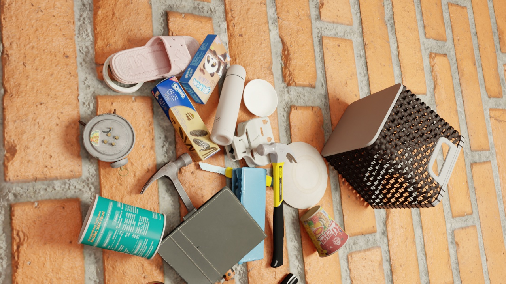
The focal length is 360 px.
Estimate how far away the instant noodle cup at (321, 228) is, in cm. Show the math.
Edges: (304, 213), (338, 249)
True size parallel to the image plane ≈ 13.5 cm
Size in pixels = √((338 − 304)² + (249 − 213)²) = 50 px
Depth = focal length × true size / size in pixels = 360 × 13.5 / 50 = 97.2 cm
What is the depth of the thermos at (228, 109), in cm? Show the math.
Edges: (239, 64), (220, 145)
True size parallel to the image plane ≈ 20.4 cm
Size in pixels = √((239 − 220)² + (145 − 64)²) = 83 px
Depth = focal length × true size / size in pixels = 360 × 20.4 / 83 = 88.5 cm
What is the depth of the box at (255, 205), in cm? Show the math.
Edges: (248, 167), (248, 261)
True size parallel to the image plane ≈ 23.7 cm
Size in pixels = 261 − 167 = 94 px
Depth = focal length × true size / size in pixels = 360 × 23.7 / 94 = 90.8 cm
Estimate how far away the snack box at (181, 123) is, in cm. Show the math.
Edges: (161, 81), (209, 157)
True size parallel to the image plane ≈ 21.4 cm
Size in pixels = √((209 − 161)² + (157 − 81)²) = 90 px
Depth = focal length × true size / size in pixels = 360 × 21.4 / 90 = 85.6 cm
